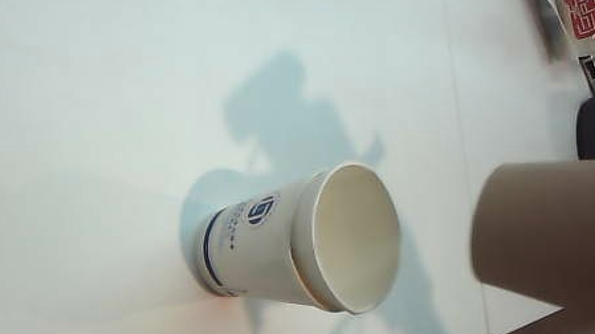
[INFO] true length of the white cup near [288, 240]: 10.9 cm
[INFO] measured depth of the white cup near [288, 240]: 29.2 cm
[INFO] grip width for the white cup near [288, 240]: 6.6 cm
